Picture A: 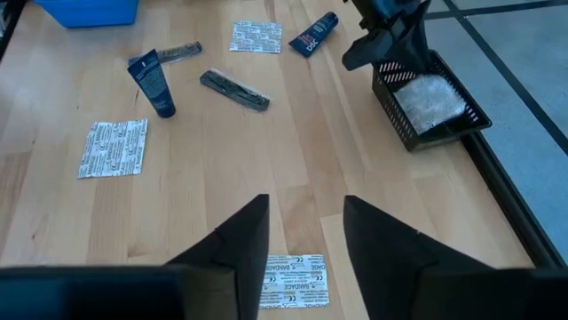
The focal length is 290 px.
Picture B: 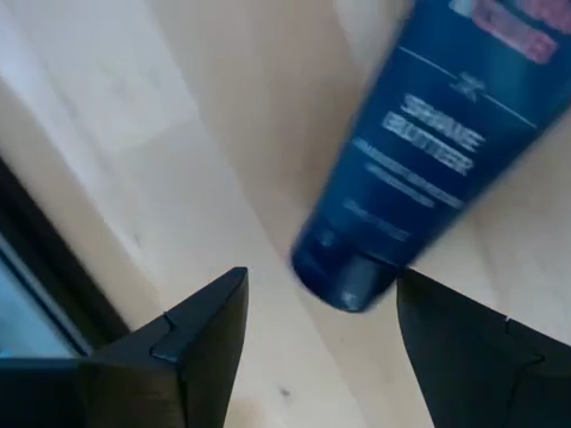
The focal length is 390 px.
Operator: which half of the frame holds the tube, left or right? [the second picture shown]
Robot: Right
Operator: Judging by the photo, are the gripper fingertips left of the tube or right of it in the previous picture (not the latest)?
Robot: Right
